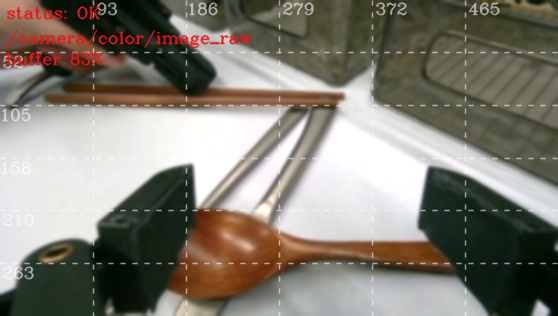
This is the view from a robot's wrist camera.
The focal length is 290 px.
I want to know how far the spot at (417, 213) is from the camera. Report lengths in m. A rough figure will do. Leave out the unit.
0.15
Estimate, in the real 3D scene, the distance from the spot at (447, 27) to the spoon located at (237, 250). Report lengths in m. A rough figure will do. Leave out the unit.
0.16
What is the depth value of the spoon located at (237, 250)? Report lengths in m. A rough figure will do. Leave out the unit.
0.13
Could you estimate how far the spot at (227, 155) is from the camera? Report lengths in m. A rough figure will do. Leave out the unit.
0.19
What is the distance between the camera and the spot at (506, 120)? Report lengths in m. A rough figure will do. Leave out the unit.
0.16
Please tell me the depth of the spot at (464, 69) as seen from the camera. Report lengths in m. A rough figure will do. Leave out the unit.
0.23
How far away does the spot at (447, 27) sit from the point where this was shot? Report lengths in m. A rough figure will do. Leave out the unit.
0.15
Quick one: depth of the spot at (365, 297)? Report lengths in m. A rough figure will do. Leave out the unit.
0.13
